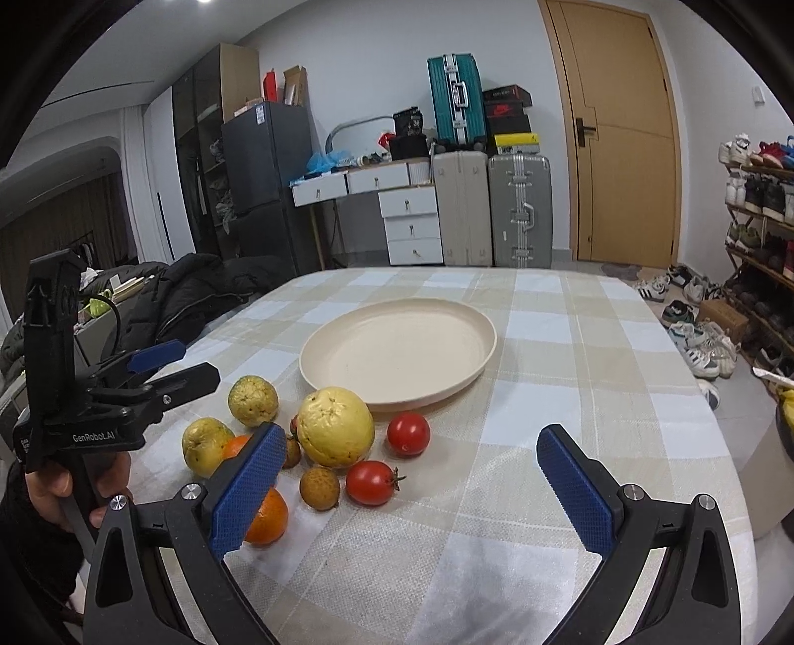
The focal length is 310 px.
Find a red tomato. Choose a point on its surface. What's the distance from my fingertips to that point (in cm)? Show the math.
Where the fingertips would meet: at (414, 428), depth ≈ 12.9 cm
Red tomato: at (408, 433), depth ≈ 19.5 cm
Forward = object depth - fingertip depth = 19.5 - 12.9 = 6.6 cm
Right of the fingertips ≈ -0.3 cm
Down from the fingertips ≈ 2.2 cm
Distance = √(forward² + right² + down²) = √(6.6² + (-0.3)² + 2.2²) = 7.0 cm
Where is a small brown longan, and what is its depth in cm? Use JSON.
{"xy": [319, 487], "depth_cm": 16.4}
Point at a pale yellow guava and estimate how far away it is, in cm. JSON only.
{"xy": [335, 427], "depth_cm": 17.3}
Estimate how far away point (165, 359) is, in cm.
20.5
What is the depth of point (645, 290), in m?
1.273
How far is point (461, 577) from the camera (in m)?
0.126
